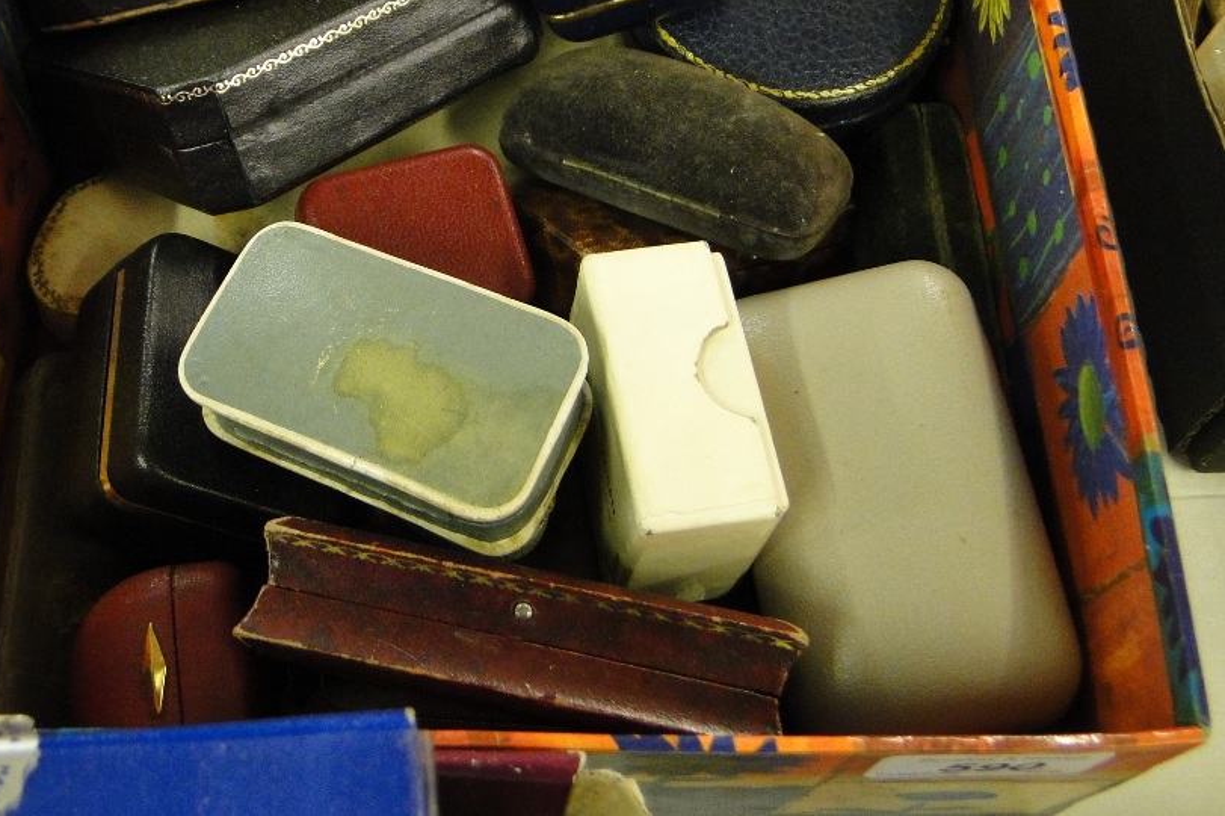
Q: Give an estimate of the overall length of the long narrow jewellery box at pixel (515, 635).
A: A ruler laid along the long narrow jewellery box at pixel (515, 635) would read about 11.0 cm.
